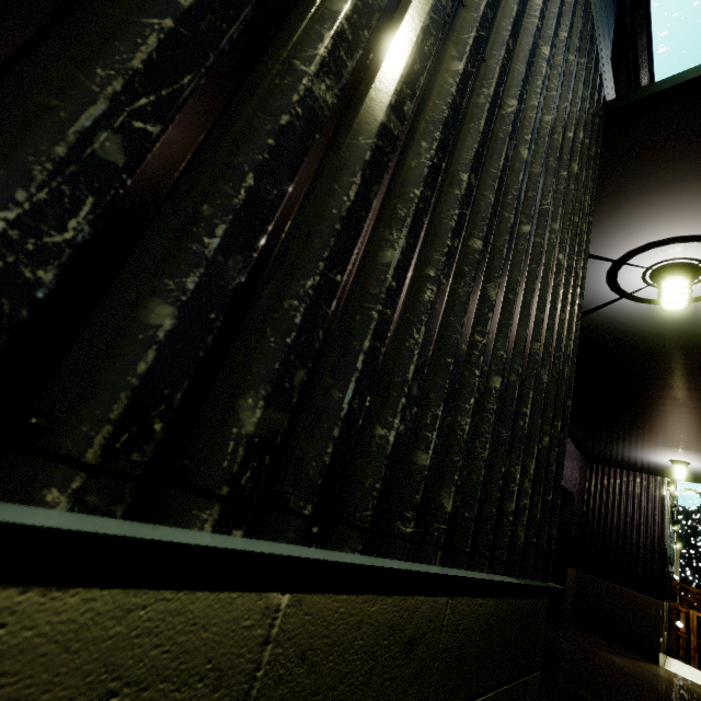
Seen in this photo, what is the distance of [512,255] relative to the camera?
4.15 ft

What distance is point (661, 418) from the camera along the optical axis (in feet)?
23.8

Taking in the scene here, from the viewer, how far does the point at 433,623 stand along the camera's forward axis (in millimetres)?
869

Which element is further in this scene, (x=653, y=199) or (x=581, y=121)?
(x=653, y=199)

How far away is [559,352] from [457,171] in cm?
119

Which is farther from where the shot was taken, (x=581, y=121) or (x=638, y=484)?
(x=638, y=484)

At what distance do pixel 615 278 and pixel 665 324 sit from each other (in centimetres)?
122

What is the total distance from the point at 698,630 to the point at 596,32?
69.2 ft

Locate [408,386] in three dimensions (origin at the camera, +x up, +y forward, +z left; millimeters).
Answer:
(-80, 789, -129)

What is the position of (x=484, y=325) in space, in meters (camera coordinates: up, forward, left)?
(0.08, 1.09, -0.42)

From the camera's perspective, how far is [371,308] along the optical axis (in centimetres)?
70

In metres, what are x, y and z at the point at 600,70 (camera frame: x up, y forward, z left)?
(2.08, 2.60, -1.86)

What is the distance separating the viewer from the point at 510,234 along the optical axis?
1.26 meters

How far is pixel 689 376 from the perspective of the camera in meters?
5.57

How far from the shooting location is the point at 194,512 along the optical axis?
445 mm

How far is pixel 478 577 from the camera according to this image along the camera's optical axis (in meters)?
0.94

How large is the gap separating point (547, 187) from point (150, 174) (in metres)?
1.71

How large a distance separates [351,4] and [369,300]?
0.55m

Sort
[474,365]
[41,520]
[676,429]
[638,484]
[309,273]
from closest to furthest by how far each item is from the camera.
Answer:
[41,520]
[309,273]
[474,365]
[676,429]
[638,484]

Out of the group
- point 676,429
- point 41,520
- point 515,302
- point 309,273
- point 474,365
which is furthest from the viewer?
point 676,429

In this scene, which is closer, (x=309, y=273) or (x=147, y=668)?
(x=147, y=668)

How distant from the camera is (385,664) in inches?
28.7

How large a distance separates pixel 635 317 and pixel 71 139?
6044 mm
